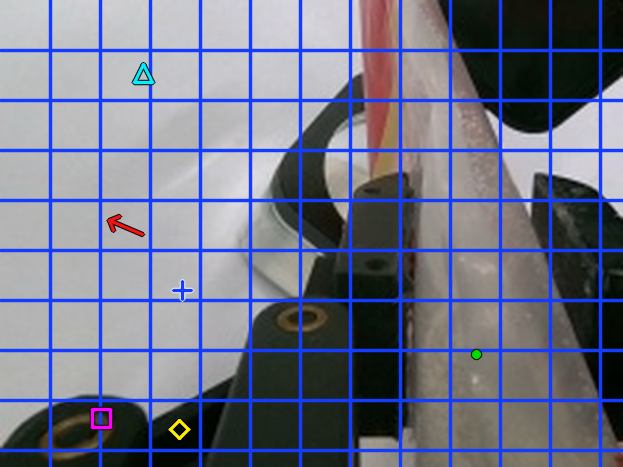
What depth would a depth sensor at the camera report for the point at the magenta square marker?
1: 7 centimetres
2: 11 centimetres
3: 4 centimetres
1: 7 centimetres
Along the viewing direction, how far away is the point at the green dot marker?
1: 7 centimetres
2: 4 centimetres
1: 7 centimetres
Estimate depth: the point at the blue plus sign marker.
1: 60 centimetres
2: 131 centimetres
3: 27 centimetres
3: 27 centimetres
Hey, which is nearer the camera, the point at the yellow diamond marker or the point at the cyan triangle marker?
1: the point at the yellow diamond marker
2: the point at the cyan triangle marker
1: the point at the yellow diamond marker
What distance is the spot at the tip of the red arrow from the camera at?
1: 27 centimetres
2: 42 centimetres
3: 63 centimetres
1: 27 centimetres
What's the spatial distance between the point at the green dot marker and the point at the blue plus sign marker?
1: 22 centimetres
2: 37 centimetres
1: 22 centimetres
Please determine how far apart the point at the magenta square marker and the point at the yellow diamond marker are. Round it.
1 centimetre.
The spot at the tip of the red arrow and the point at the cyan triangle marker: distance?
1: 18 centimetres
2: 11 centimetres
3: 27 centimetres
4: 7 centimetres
4: 7 centimetres
